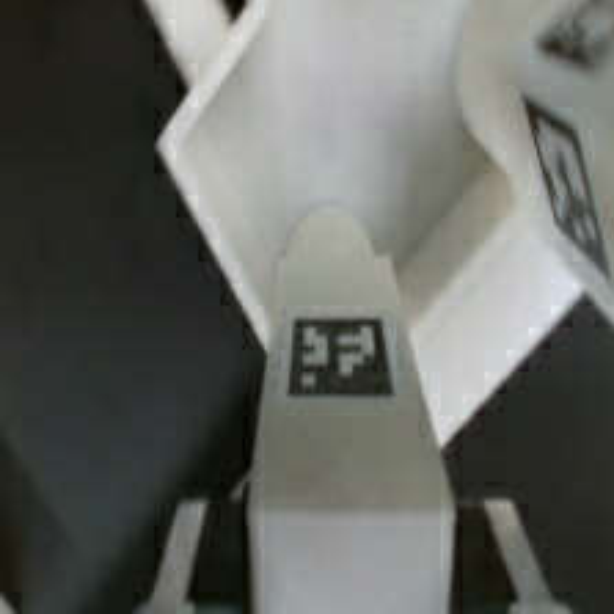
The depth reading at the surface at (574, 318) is 154 mm.
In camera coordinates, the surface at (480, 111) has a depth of 118 mm.
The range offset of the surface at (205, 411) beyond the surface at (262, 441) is 91 mm.
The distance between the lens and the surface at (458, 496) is 171 mm.
